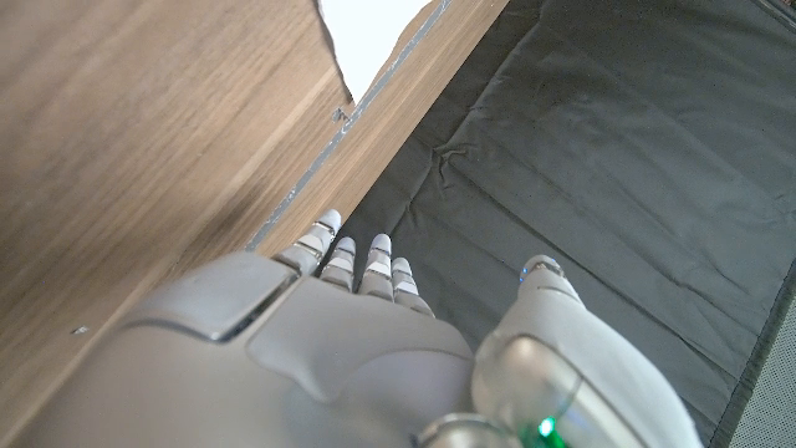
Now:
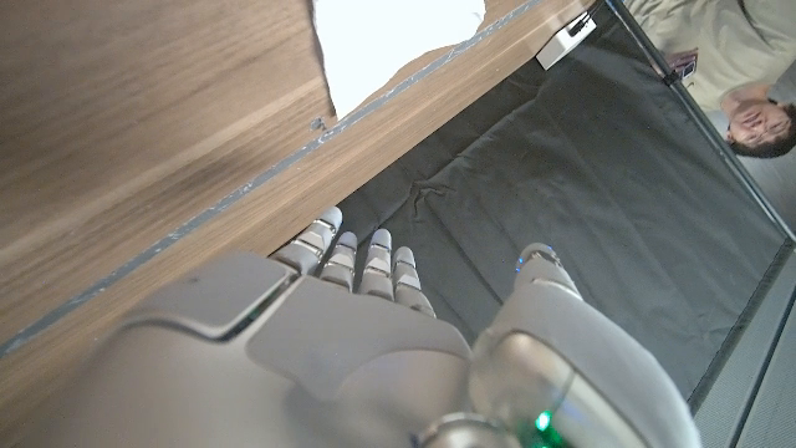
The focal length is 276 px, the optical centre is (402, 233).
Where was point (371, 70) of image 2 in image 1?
[375, 44]
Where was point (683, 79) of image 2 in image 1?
out of view
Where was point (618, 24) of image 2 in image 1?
out of view
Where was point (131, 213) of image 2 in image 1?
[210, 240]
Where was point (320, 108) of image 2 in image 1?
[338, 98]
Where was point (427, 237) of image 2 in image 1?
[460, 199]
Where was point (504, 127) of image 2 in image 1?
[512, 64]
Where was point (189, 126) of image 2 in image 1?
[239, 147]
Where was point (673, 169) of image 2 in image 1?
[715, 46]
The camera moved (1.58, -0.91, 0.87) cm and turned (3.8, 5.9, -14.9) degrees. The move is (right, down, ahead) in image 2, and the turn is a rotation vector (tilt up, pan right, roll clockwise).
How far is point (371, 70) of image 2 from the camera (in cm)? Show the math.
Same point in image 1: (375, 44)
Lens distortion: small, but non-square pixels can throw off triangulation
Depth by eye ~ 22.0 cm
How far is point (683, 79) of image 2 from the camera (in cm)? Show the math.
Same point in image 1: out of view, so can't triangulate
Depth by eye ~ 77.4 cm
